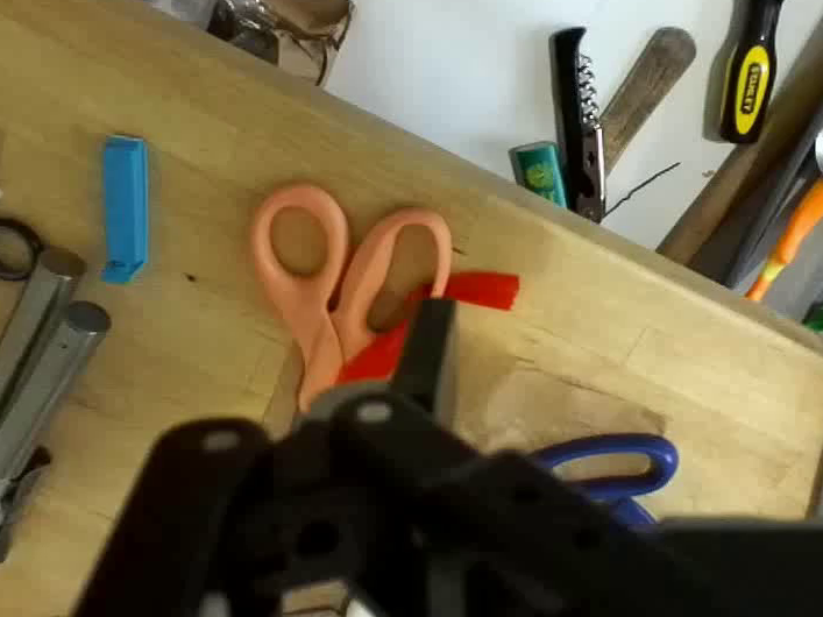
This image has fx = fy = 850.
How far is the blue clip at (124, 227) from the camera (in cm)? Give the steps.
Actual span: about 6.4 cm
Edge pixels: (124, 283), (126, 136)
Apparent span = sqrt((126 - 124)^2 + (283 - 136)^2) = 147 px
Distance = focal length * actual span / apparent span = 850 * 6.4 / 147 = 37.0 cm
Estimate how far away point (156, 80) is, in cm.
34.1
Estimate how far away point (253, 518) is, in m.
0.103
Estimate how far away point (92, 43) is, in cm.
33.8
